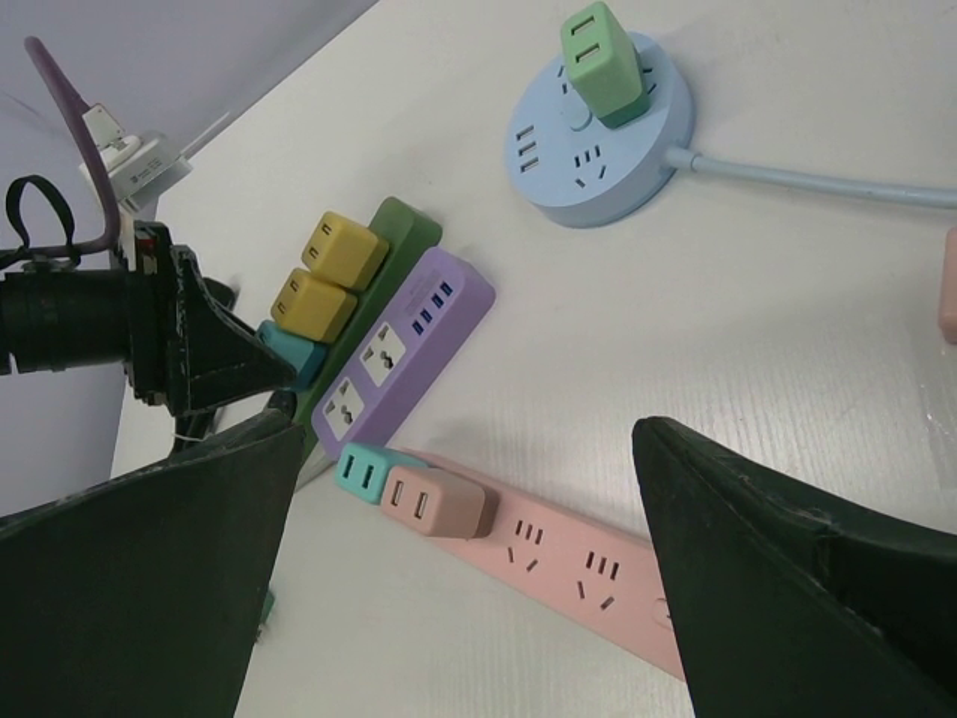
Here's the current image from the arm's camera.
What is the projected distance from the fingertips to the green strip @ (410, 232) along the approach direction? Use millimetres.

244mm

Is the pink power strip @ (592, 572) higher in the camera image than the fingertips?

No

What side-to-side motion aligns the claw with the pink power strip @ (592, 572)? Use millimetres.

Right 56mm

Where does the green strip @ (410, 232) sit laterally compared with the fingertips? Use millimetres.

Left 43mm

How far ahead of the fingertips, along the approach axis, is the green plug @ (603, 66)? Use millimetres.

198mm

